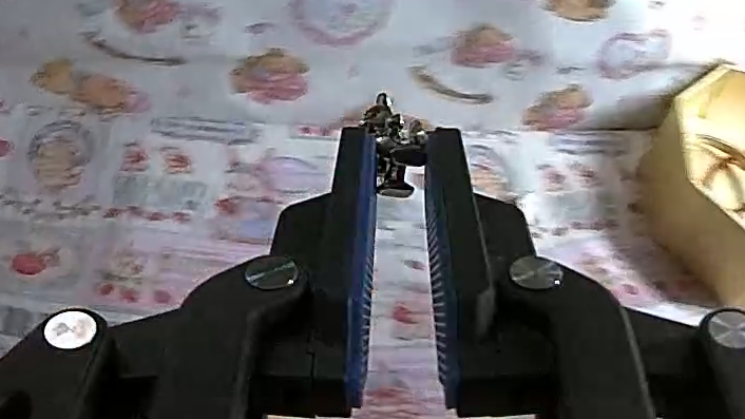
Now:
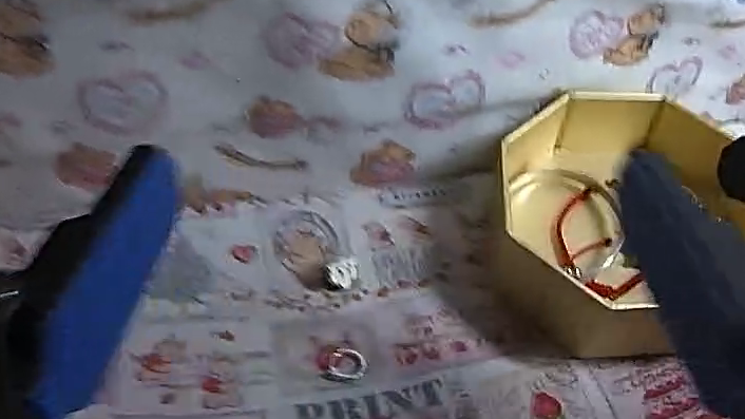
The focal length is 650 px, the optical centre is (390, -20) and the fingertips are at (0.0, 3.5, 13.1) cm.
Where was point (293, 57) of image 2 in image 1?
out of view
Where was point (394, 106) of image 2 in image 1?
[592, 50]
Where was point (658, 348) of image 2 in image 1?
out of view
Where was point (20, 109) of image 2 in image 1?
[224, 3]
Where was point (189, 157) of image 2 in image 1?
[381, 77]
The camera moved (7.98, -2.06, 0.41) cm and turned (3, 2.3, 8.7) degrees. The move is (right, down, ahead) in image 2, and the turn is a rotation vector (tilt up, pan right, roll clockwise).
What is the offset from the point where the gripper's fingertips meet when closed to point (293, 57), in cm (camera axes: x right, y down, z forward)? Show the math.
Same point in image 1: out of view, so can't triangulate
Depth ≈ 24.4 cm
Right of the camera = (x − centre x) × depth / focal length = (293 − 390) × 24.4 / 650 = -3.6 cm
Down from the camera = (y − centre y) × depth / focal length = (57 − (-20)) × 24.4 / 650 = 2.9 cm
Offset = (right, down, depth) − fingertips = (-3.6, 2.9, 24.4) − (0.0, 3.5, 13.1) = (-3.6, -0.6, 11.3) cm
Would closing now pinch that exact spot? no
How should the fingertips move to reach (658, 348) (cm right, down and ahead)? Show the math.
Same point in image 1: out of view, so can't triangulate
Depth ≈ 21.3 cm
Right of the camera ≈ 10.7 cm
Down from the camera ≈ 14.7 cm
Offset = (right, down, depth) − fingertips = (10.7, 14.7, 21.3) − (0.0, 3.5, 13.1) = (10.7, 11.2, 8.2) cm
Would closing now pinch that exact spot? no
